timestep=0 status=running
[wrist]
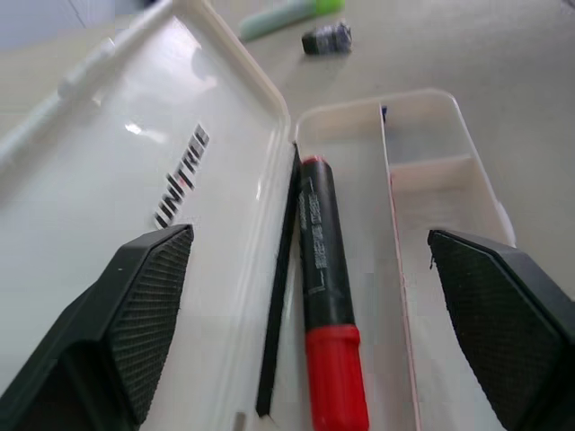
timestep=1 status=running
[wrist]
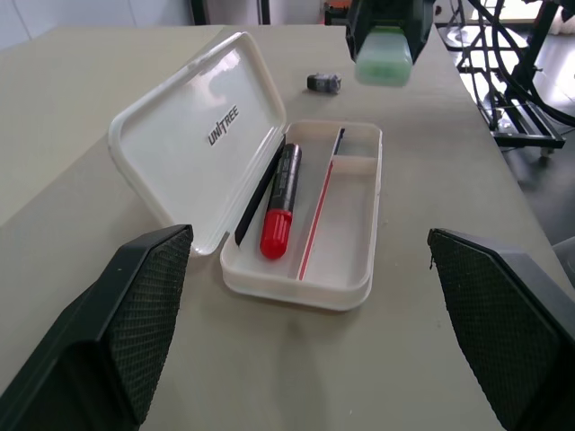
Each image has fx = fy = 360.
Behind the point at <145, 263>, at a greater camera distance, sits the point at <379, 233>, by 17cm.
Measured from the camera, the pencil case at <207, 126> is 23cm away.
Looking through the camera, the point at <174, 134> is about 20cm away.
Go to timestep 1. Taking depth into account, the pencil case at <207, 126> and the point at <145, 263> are 17cm apart.
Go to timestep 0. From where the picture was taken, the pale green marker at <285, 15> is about 35cm away.
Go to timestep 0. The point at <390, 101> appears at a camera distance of 20cm.
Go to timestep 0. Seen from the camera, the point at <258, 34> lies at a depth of 36cm.
